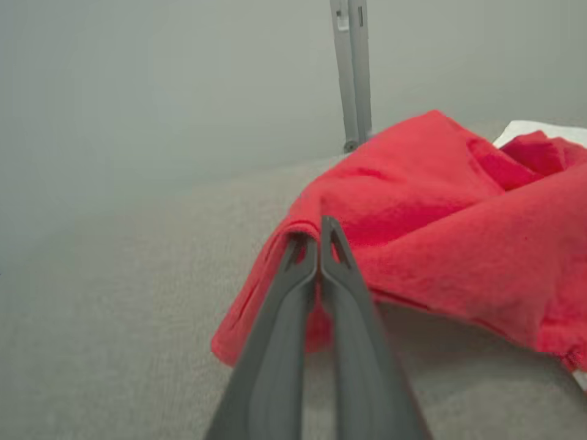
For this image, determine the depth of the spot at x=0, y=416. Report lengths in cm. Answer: The depth is 21.3 cm.
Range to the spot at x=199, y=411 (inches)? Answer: The camera is 7.4 in from the spot at x=199, y=411.
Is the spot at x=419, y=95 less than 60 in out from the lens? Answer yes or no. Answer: Yes
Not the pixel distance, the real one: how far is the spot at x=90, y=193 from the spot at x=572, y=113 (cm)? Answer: ~121.0 cm
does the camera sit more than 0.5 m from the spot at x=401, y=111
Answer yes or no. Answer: Yes
